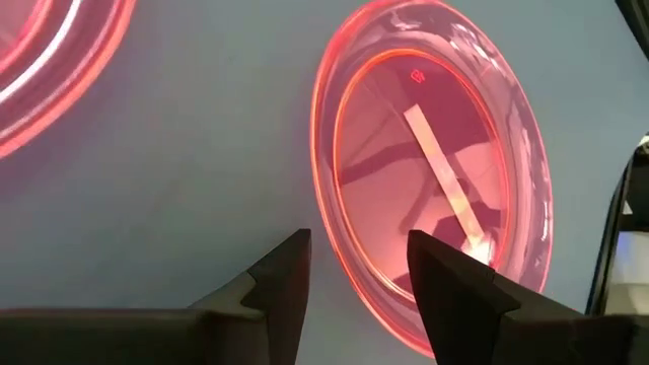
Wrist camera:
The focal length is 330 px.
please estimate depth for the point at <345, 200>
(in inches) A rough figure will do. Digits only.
5
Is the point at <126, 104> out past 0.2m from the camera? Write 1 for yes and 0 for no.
0
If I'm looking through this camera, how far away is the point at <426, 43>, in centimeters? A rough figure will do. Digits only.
17
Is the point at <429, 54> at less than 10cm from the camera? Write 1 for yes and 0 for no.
0
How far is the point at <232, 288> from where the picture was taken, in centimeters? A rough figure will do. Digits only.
7
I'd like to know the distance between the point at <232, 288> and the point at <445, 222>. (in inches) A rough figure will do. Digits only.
5
